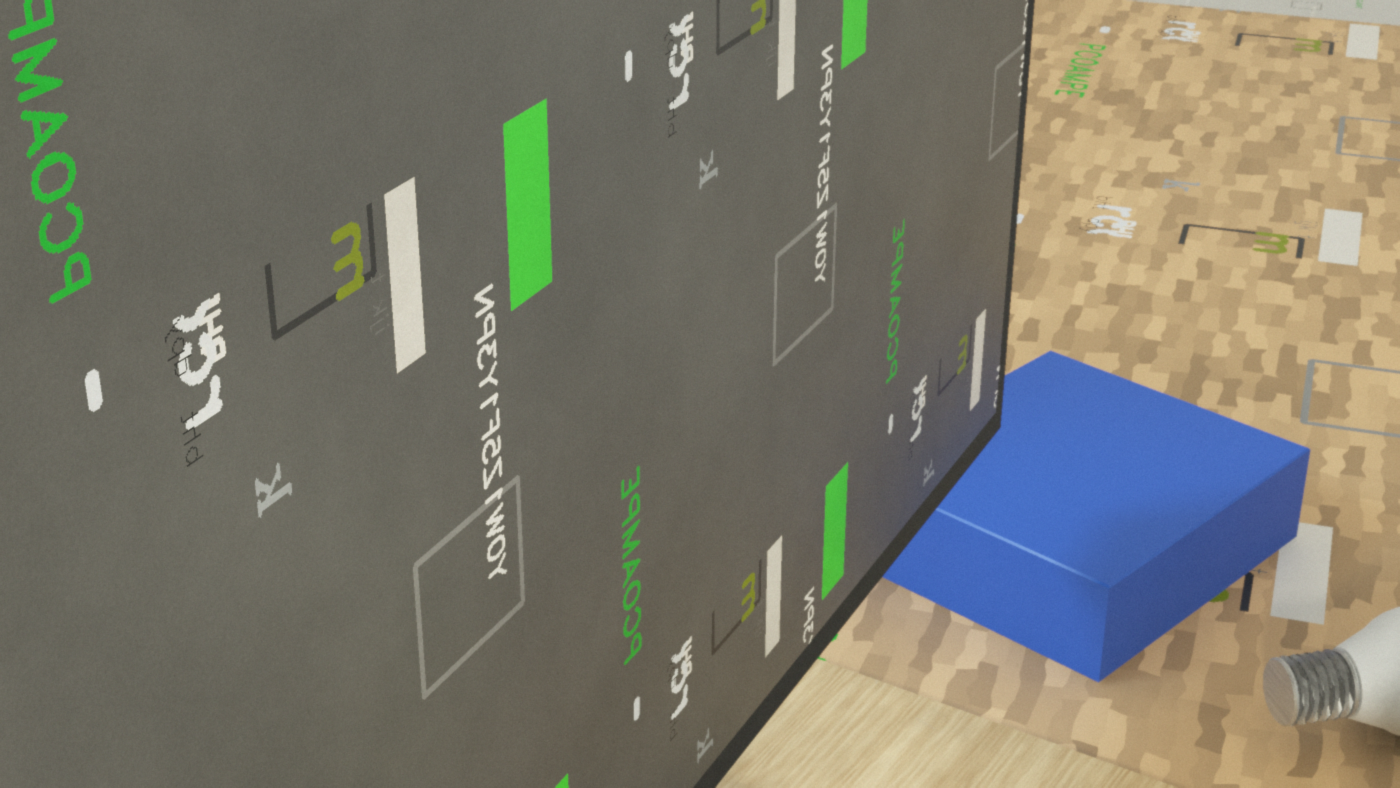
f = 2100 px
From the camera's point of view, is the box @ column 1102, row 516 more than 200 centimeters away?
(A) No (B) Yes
A
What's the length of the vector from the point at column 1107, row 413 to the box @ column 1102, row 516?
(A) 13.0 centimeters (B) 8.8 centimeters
B
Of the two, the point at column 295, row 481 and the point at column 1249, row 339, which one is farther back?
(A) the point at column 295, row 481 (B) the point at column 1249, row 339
B
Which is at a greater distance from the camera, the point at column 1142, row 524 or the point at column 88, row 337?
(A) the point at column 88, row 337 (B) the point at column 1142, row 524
B
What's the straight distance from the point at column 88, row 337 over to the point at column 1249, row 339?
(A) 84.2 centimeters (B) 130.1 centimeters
A
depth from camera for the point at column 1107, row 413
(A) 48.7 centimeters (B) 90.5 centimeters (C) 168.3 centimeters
B
